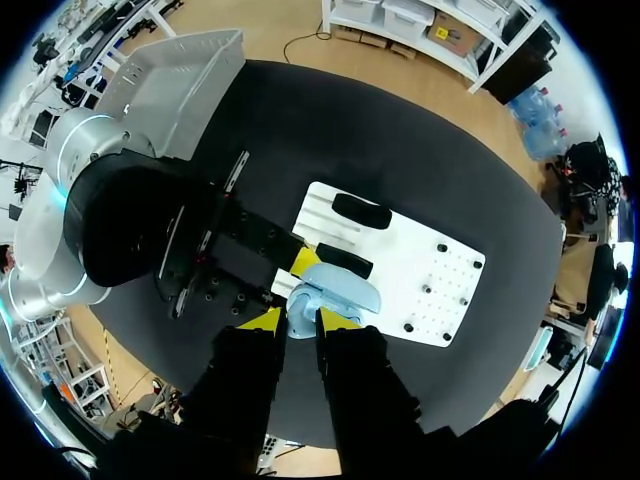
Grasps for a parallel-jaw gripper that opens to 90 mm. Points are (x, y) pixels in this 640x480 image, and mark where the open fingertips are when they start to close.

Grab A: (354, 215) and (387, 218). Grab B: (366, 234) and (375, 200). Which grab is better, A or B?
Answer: B

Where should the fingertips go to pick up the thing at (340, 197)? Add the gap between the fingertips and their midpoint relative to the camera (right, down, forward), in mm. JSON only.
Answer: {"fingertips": [[352, 231], [364, 194]], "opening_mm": 49, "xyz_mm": [61, -25, 251]}

